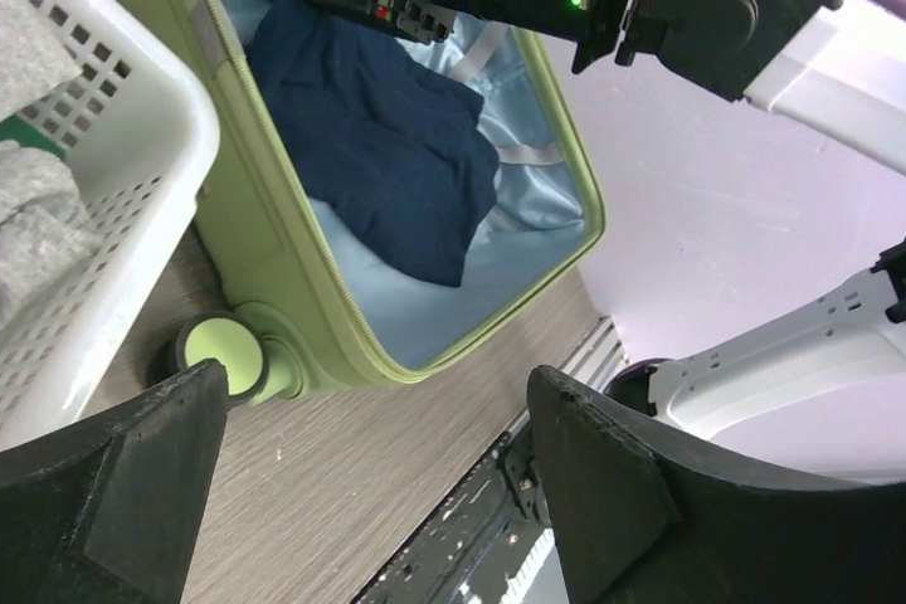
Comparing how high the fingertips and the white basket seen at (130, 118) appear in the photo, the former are lower.
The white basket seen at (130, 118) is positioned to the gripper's left.
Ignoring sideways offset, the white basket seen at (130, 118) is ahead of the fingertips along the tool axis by 0.160 m.
